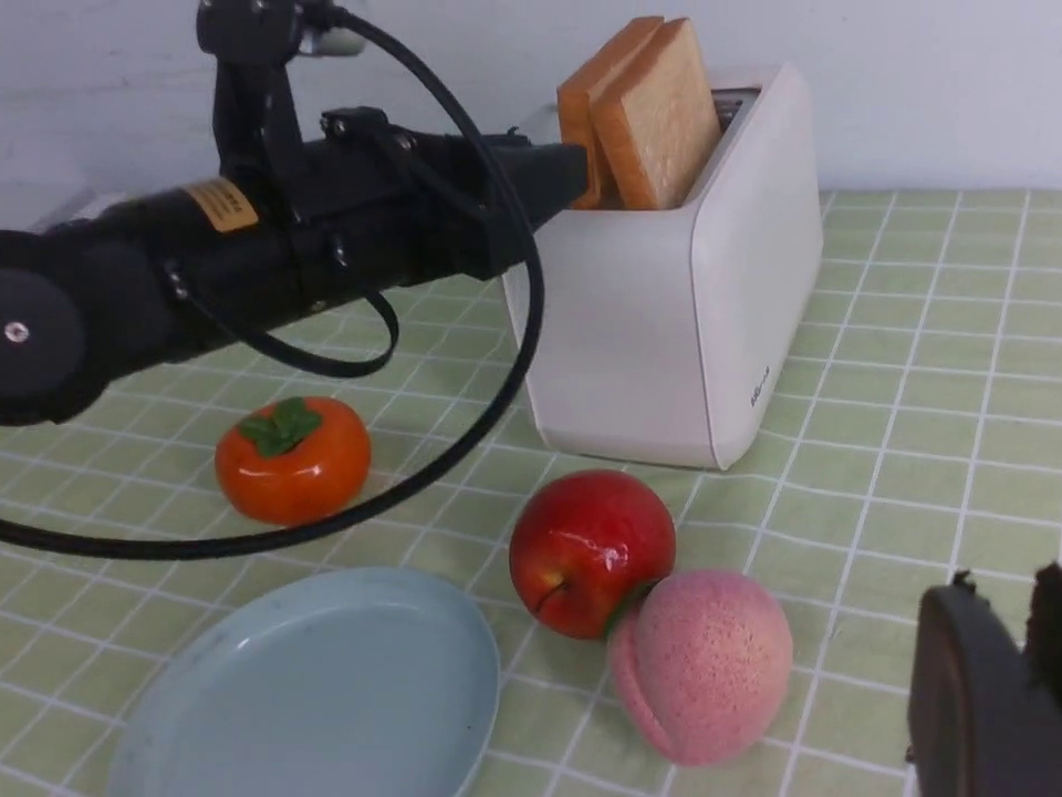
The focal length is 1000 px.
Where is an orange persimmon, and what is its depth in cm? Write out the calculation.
Position in the image: (292, 458)
Edge pixels: (226, 496), (364, 427)
Size in the image = √((364 − 226)² + (496 − 427)²) = 154 px
Physical size ≈ 8.9 cm
Depth = focal length × physical size ÷ size in the image = 1000 × 8.9 ÷ 154 = 57.8 cm
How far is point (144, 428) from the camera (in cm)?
75.8
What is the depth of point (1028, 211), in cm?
73.7
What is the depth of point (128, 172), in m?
1.149
